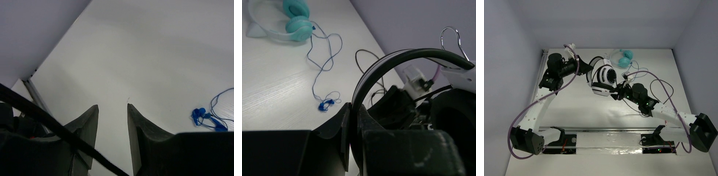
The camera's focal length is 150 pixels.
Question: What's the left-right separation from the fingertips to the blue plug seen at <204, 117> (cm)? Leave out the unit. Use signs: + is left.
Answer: -16.0

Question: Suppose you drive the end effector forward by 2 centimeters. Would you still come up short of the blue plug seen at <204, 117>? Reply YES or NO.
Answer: YES

